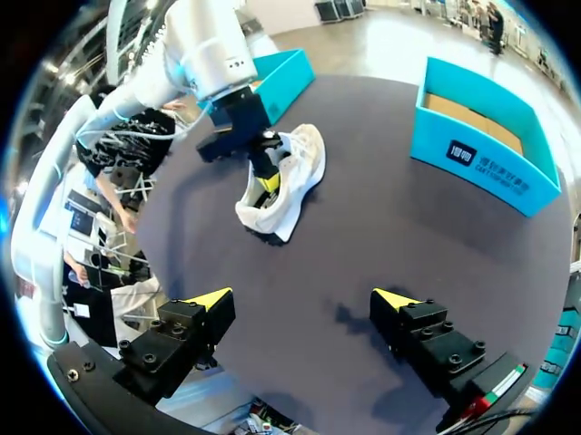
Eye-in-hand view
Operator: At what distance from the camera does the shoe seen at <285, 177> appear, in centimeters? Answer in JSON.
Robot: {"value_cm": 33.2}
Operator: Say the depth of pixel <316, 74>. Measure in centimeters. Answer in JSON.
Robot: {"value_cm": 58.6}
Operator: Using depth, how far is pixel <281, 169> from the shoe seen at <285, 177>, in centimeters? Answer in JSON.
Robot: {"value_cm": 1.6}
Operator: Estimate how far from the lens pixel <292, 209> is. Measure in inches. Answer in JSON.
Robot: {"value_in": 14.8}
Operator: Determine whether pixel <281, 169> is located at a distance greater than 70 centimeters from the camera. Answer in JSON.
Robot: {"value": false}
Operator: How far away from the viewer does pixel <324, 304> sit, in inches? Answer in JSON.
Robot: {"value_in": 12.9}
